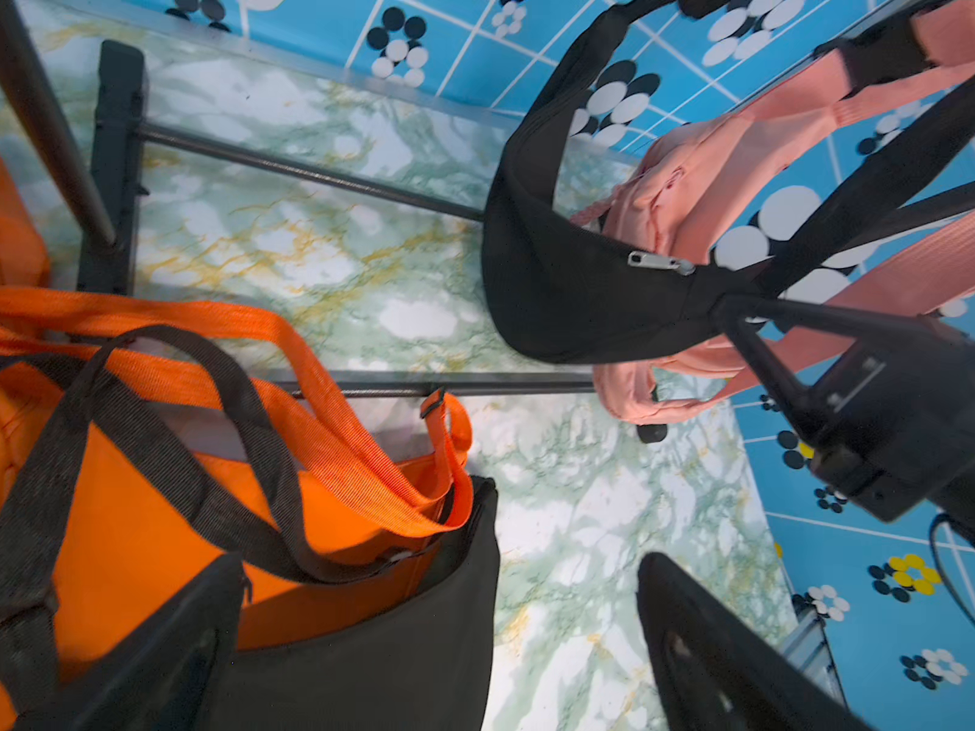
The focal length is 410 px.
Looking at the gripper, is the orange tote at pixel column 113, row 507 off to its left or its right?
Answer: The orange tote at pixel column 113, row 507? left.
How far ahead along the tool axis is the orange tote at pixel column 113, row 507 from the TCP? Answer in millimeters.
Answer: Roughly 99mm.
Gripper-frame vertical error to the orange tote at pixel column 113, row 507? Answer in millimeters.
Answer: Go 86mm down.
